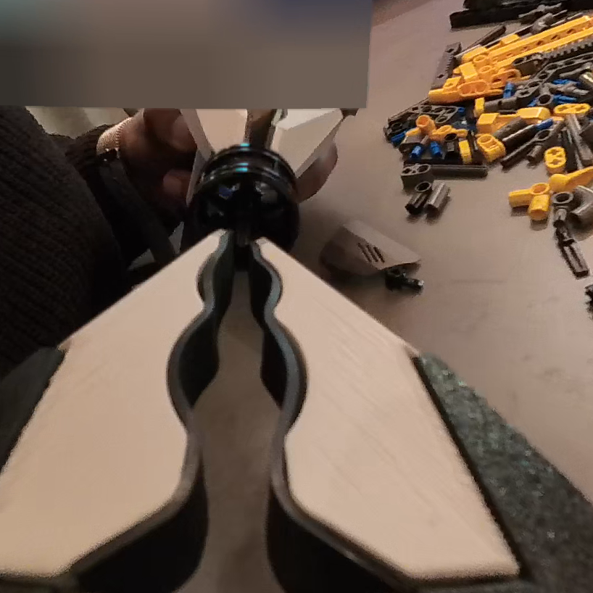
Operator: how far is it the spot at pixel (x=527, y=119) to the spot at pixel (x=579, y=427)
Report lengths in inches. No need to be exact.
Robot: 7 in.
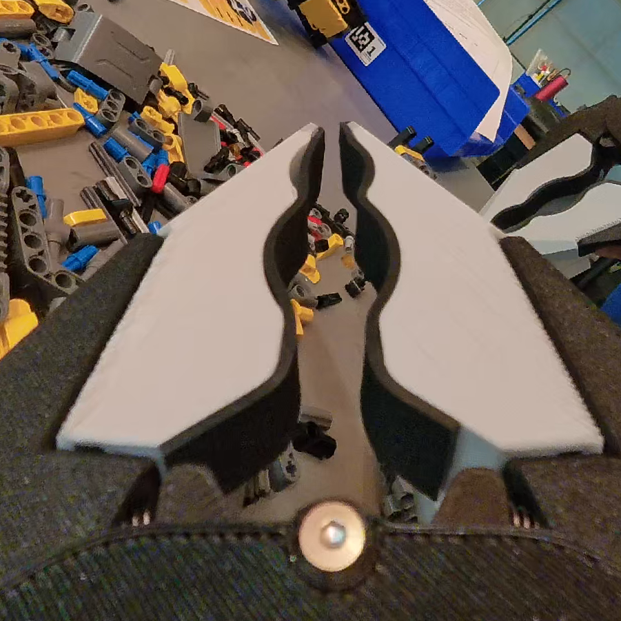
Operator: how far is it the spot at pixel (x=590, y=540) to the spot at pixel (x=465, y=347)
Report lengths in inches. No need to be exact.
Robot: 1 in.
